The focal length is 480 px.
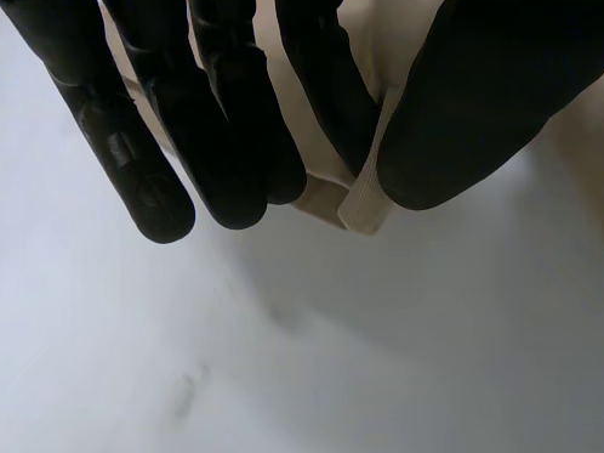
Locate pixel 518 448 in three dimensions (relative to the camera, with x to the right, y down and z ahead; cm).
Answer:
(8.8, 9.1, 19.3)

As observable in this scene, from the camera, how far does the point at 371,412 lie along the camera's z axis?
0.706 feet

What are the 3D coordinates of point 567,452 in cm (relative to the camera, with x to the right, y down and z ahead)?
(10.5, 9.0, 18.9)

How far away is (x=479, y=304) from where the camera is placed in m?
0.217

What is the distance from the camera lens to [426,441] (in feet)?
0.671

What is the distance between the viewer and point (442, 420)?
0.205m

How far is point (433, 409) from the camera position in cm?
20.7

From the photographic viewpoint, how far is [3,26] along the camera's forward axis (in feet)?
1.443

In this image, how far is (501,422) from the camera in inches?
7.78

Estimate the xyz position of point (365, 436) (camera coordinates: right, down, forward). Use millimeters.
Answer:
(29, 95, 213)

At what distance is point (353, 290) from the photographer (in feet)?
0.781

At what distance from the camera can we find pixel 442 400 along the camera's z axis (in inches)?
8.15
